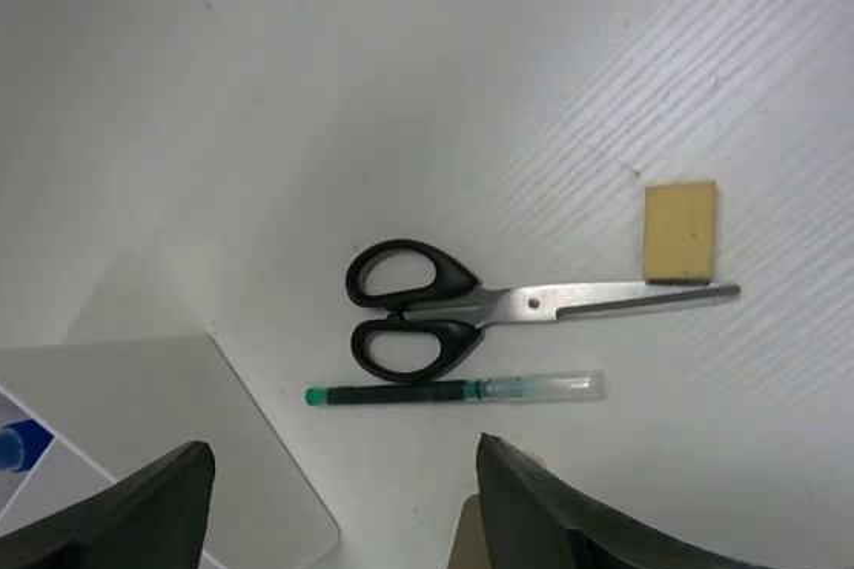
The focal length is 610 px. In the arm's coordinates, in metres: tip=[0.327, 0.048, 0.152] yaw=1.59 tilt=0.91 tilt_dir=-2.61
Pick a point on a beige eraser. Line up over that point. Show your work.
Beige eraser: at (681, 211)
Spot straight below the gripper: (513, 389)
Gap right in the image ≈ 0.061 m
Gap up in the image ≈ 0.066 m
Image right, in the arm's axes = (cos(yaw), sin(yaw)) = (cos(1.59), sin(1.59)) = (-0.019, 1.000)
Image up, in the arm's axes = (-sin(yaw), cos(yaw)) = (-1.000, -0.019)
Move = gap right × image right + gap up × image up = 0.061 × (-0.019, 1.000) + 0.066 × (-1.000, -0.019) = (-0.067, 0.060) m
Target = tip + move = (0.327, 0.048) + (-0.067, 0.060) = (0.260, 0.108) m
Distance to move = √((-0.067)² + 0.060²) = 0.090 m
Lined up before moving (within 0.02 m)? 0.090 ≥ 0.02, so no
